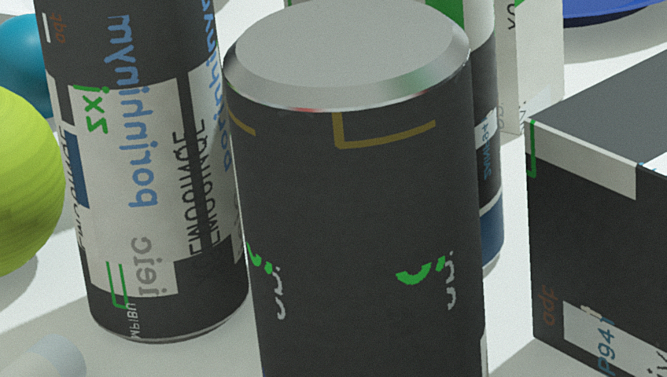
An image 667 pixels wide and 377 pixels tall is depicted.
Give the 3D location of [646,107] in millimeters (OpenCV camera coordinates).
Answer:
(91, -24, 529)

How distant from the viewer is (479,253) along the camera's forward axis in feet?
1.66

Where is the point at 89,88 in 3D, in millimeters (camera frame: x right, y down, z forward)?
(-72, -30, 537)

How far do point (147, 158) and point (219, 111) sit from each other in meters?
0.03

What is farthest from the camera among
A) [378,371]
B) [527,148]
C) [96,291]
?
[96,291]

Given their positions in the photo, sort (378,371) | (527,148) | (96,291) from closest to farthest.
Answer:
1. (378,371)
2. (527,148)
3. (96,291)

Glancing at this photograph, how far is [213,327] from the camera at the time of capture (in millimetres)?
582

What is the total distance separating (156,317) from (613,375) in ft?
0.47

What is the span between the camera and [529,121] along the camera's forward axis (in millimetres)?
529

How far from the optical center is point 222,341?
0.58 m

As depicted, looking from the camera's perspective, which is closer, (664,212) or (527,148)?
(664,212)

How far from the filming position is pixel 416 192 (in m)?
0.47

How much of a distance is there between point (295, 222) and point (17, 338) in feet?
0.51

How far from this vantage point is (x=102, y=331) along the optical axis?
23.37 inches

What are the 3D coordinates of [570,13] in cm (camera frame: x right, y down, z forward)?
(10.0, -7.4, 77.0)

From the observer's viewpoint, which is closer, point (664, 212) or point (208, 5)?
point (664, 212)

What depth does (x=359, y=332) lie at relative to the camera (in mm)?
489

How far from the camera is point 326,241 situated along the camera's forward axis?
476mm

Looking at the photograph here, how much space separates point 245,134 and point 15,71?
0.837ft

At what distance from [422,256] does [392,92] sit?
0.162 ft

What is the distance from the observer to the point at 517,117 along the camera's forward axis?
68.2 cm

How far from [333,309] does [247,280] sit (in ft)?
0.37
